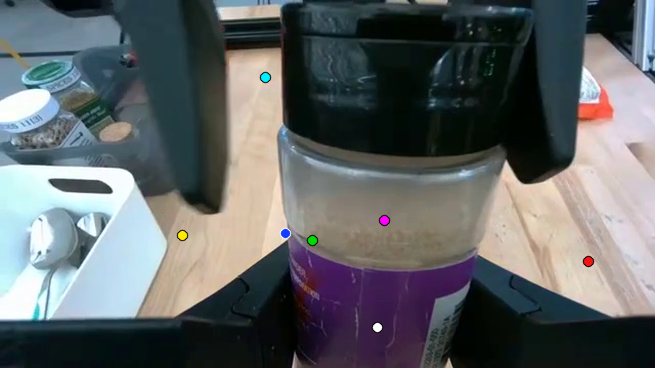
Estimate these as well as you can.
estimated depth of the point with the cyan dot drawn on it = 19.3 inches.
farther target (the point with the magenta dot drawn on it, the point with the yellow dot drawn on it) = The point with the yellow dot drawn on it.
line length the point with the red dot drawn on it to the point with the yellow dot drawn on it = 14.1 inches.
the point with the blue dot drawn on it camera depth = 12.2 inches.
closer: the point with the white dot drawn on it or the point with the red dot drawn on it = The point with the white dot drawn on it.
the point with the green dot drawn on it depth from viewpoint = 2.5 inches.
